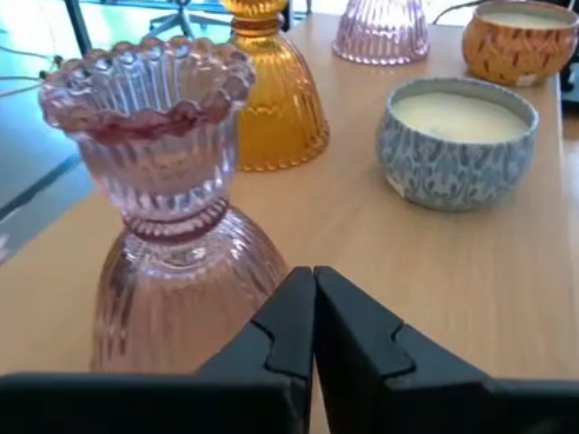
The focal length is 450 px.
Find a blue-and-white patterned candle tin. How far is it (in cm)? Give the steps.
Pixel: (455, 174)
Endpoints: (377, 130), (531, 157)
Span in pixels = sqrt((531 - 377)^2 + (157 - 130)^2) = 156 px
True span ≈ 5.8 cm
Depth = focal length * true span / span in pixels = 450 * 5.8 / 156 = 16.7 cm
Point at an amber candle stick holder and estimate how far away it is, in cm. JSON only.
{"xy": [283, 127], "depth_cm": 21.2}
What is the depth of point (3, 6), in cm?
375.9
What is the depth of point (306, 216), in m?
0.185
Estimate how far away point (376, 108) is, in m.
0.257
